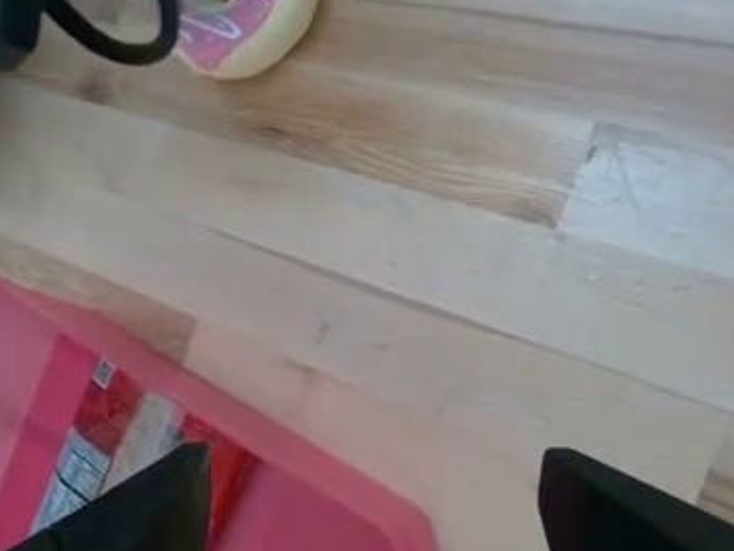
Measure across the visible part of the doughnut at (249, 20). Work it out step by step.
Physical size ≈ 5.9 cm
Opposite edges: (181, 25), (309, 25)
Size in pixels = 309 - 181 = 128 px
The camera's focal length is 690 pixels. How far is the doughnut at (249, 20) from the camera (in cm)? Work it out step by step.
Depth = focal length · physical size / size in pixels = 690 · 5.9 / 128 = 31.8 cm
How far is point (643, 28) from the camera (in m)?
0.26
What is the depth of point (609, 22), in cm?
26.5
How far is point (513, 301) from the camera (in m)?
0.28
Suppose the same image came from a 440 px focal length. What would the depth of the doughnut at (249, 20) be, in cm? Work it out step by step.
Depth = focal length · physical size / size in pixels = 440 · 5.9 / 128 = 20.3 cm
